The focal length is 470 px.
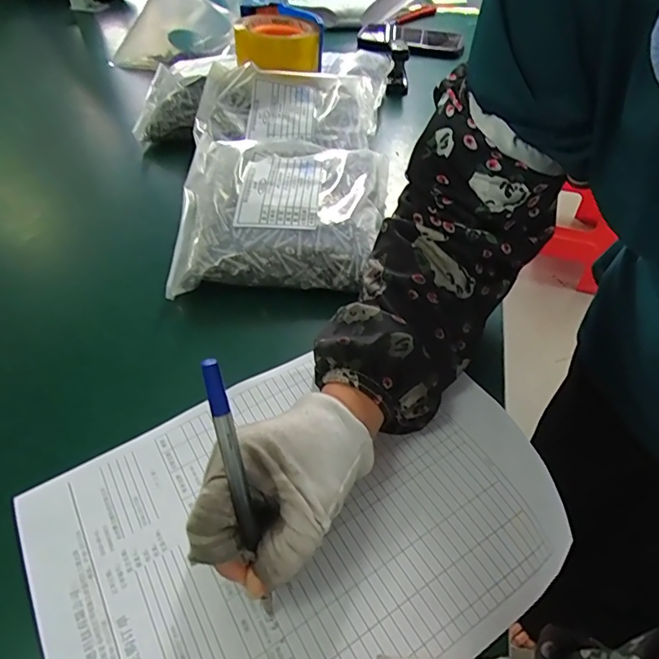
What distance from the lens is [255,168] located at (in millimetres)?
428

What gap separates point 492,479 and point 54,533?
258 mm

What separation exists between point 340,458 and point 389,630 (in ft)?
0.29

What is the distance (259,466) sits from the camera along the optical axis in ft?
0.73

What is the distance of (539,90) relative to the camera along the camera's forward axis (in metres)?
0.23

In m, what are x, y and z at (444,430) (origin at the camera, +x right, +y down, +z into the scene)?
(0.075, 0.066, 0.311)

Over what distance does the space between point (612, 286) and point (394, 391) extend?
322 mm

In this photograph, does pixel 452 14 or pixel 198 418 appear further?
pixel 452 14

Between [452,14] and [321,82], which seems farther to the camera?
[452,14]

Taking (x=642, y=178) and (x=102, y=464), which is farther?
(x=102, y=464)

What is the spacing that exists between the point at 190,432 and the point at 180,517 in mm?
55

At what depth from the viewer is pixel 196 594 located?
250mm

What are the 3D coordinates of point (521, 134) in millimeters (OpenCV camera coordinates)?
(105, -107, 259)

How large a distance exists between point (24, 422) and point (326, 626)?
1.522 ft

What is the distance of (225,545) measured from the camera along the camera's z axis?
0.21 m

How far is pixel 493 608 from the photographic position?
0.799ft

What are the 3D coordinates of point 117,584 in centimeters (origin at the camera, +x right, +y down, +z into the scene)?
(-11.4, 13.7, 25.4)

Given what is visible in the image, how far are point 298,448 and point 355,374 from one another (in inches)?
2.26

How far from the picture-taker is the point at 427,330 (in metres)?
0.29

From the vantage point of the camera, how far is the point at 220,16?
0.78 meters

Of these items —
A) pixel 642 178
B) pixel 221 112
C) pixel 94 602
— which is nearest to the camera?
pixel 642 178

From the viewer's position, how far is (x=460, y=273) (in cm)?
29.0

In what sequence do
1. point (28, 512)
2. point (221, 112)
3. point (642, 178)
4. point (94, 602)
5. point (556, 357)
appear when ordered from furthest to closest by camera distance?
1. point (556, 357)
2. point (221, 112)
3. point (28, 512)
4. point (94, 602)
5. point (642, 178)
